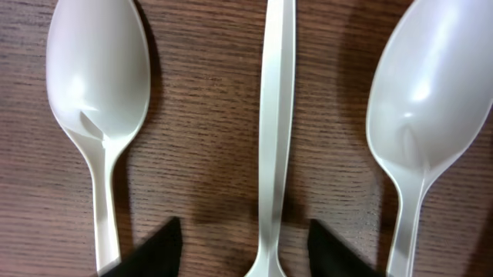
### How far should you strafe to line up with the white spoon seen at (430, 103)?
(a) right by 57 millimeters (b) left by 57 millimeters
(a) right by 57 millimeters

### In the gripper's own coordinates, how far up or down is the white spoon seen at (430, 103) from its approach axis?
(a) up by 49 millimeters (b) down by 49 millimeters
(a) up by 49 millimeters

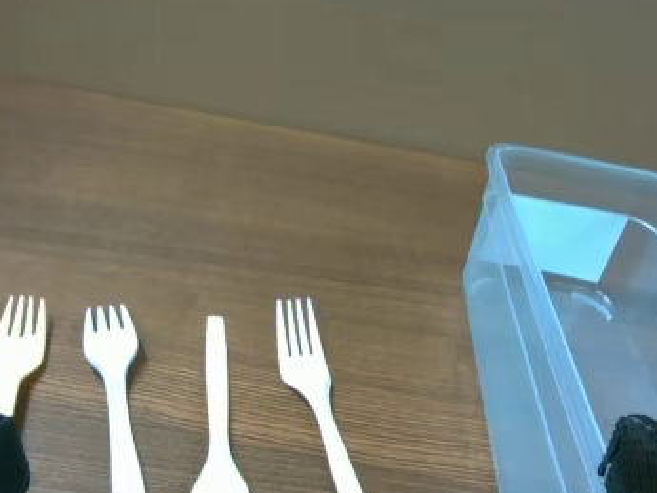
### How far should you strafe to line up with the white plastic fork seen at (301, 351)?
left by 11 millimeters

